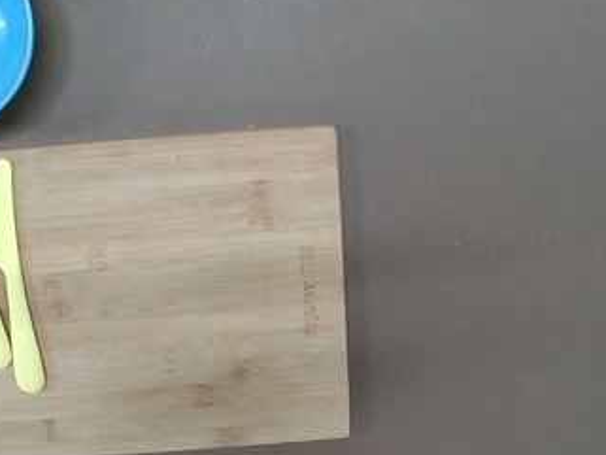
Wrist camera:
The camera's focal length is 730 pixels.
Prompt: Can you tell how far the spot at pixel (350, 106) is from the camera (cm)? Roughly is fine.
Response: Roughly 54 cm from the viewpoint.

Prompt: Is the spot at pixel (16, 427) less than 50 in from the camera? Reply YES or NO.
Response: YES

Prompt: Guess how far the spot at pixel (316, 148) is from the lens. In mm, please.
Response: It's roughly 527 mm from the lens.

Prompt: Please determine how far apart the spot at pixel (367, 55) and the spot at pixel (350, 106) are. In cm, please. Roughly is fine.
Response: It's about 4 cm.

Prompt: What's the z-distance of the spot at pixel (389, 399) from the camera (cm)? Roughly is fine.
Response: It's roughly 57 cm from the lens.

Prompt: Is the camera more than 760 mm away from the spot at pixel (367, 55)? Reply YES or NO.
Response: NO

